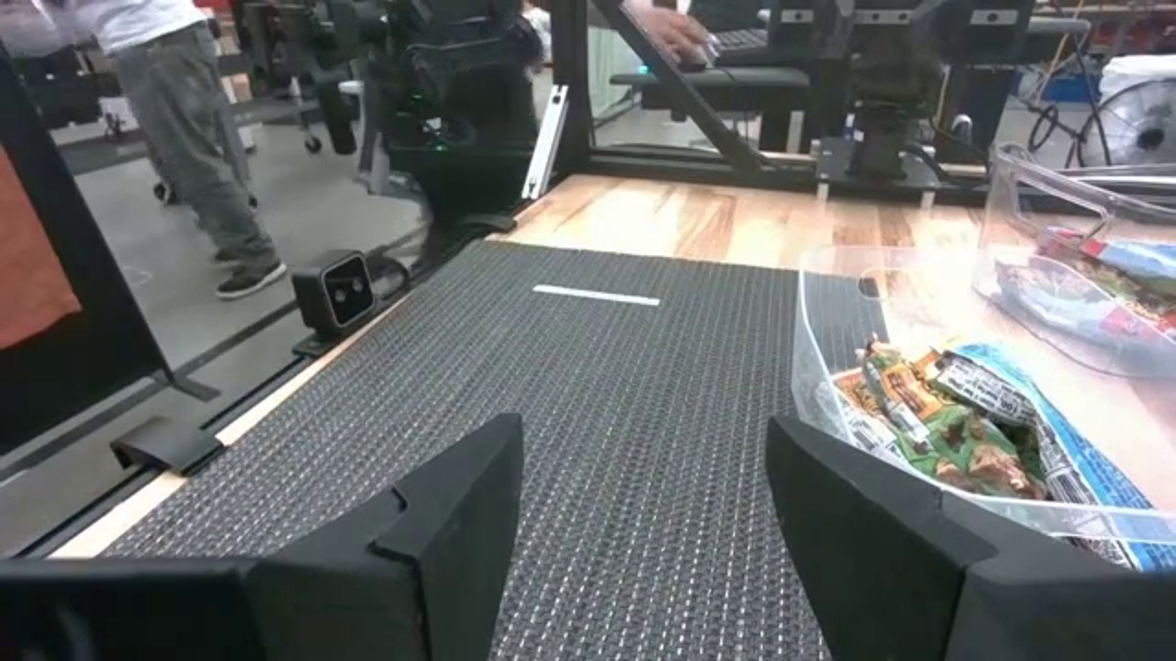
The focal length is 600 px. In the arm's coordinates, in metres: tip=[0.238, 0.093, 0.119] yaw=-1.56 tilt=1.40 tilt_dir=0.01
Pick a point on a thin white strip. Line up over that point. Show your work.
Thin white strip: at (541, 287)
Going straight down, the gripper lands: below the image
Gap right in the image ≈ -0.052 m
Gap up in the image ≈ 0.358 m
Image right, in the arm's axes = (cos(yaw), sin(yaw)) = (cos(-1.56), sin(-1.56)) = (0.011, -1.000)
Image up, in the arm's axes = (-sin(yaw), cos(yaw)) = (1.000, 0.011)
Move = gap right × image right + gap up × image up = -0.052 × (0.011, -1.000) + 0.358 × (1.000, 0.011) = (0.357, 0.056) m
Goal = tip + move = (0.238, 0.093) + (0.357, 0.056) = (0.595, 0.149) m
Distance to move = √(0.357² + 0.056²) = 0.361 m
Lined up before the move (within 0.02 m)? 0.361 ≥ 0.02, so no
